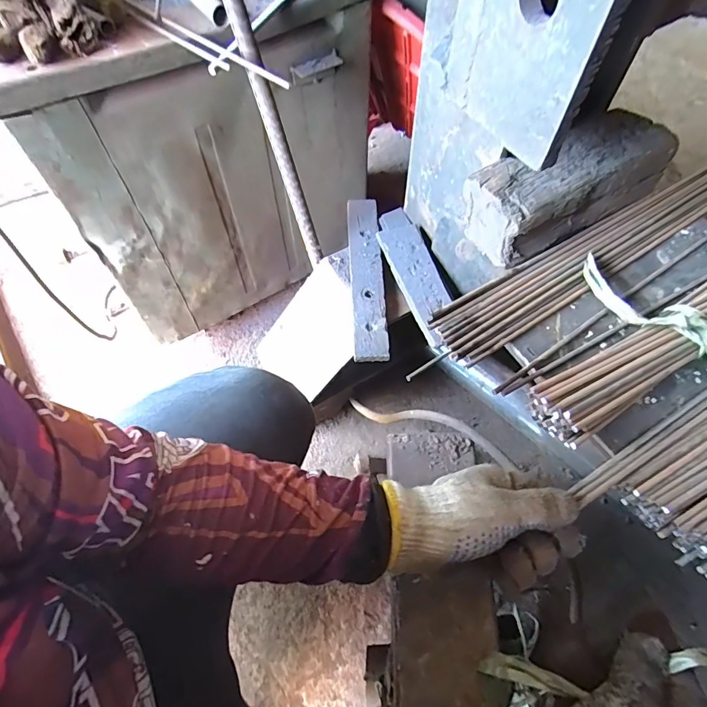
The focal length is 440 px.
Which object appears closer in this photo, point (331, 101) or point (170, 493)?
point (170, 493)

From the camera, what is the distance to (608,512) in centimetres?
72.7

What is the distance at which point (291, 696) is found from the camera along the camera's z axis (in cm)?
62.6

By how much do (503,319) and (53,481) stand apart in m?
0.374

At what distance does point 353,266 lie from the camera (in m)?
0.662

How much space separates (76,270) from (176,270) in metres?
0.240

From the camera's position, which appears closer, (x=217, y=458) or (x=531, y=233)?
(x=217, y=458)

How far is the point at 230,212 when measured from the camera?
2.335 ft

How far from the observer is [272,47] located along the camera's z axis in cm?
56.7

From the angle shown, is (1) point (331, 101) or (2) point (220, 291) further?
(2) point (220, 291)

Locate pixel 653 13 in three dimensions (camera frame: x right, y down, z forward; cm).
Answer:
(29.1, -32.9, 42.4)

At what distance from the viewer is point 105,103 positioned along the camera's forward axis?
0.492 meters

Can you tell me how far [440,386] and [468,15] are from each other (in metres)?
0.617

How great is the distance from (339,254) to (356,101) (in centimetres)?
25.2

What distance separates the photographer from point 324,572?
0.323 m

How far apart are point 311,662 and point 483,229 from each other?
0.643m

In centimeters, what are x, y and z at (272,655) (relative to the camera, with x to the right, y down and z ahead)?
(-12.0, 44.8, 65.0)

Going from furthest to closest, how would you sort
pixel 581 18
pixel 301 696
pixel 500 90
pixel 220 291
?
1. pixel 220 291
2. pixel 301 696
3. pixel 500 90
4. pixel 581 18

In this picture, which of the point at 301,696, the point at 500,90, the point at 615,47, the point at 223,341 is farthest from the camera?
the point at 223,341

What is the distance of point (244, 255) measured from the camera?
30.70 inches

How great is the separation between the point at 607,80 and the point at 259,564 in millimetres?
584

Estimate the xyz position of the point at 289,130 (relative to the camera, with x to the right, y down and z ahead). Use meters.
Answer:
(-0.100, -0.347, 0.682)

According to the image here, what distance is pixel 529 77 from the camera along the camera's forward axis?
30.6cm
